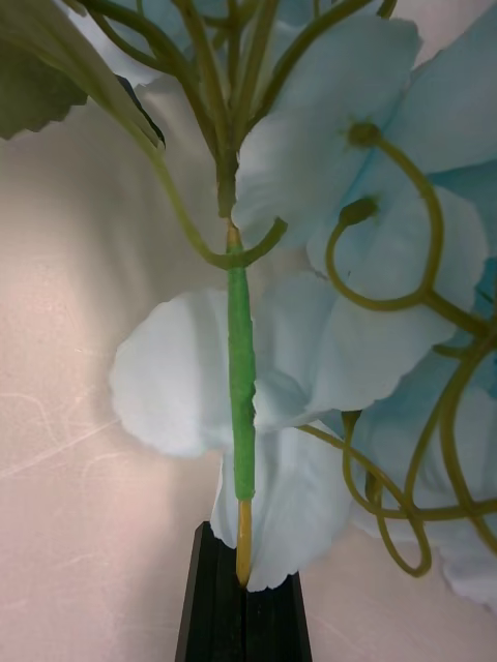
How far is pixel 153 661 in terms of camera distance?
0.099 metres

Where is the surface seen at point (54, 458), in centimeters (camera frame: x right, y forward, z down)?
(-4.6, 9.6, 3.0)

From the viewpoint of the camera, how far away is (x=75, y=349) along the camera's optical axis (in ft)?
0.339

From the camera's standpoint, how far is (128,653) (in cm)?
9.9

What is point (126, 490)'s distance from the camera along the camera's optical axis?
94 millimetres

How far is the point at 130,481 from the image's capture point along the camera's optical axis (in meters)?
0.095

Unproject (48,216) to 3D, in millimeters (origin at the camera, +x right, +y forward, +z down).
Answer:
(-52, 105, -30)

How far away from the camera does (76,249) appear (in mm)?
105

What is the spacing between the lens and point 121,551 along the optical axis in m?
0.092

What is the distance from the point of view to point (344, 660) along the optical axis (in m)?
0.106

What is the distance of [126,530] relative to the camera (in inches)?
3.64
